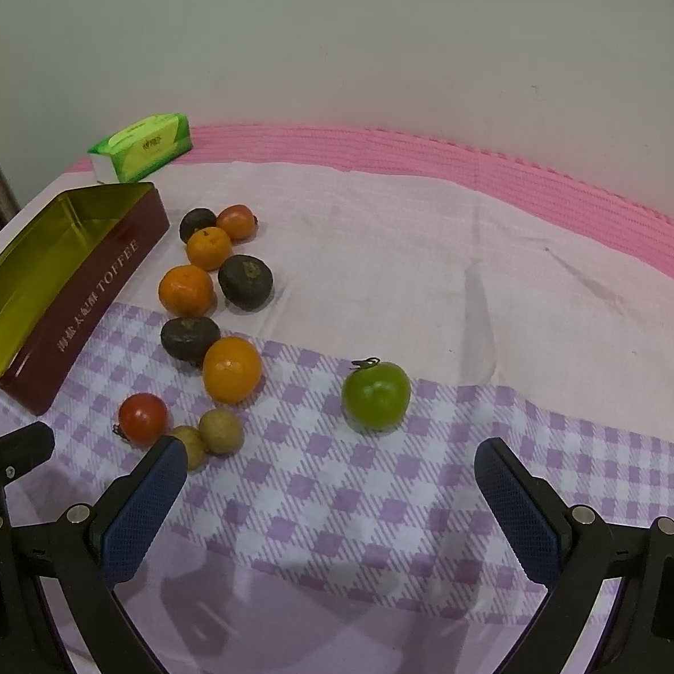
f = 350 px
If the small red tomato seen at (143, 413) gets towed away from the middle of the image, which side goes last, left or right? Right.
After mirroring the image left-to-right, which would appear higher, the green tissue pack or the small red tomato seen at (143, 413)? The green tissue pack.
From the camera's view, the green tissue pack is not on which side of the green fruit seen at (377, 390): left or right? Right.
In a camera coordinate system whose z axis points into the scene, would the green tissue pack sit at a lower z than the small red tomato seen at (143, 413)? No.
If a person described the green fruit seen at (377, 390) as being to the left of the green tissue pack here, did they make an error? Yes.
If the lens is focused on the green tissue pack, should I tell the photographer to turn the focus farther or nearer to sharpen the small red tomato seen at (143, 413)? Nearer.
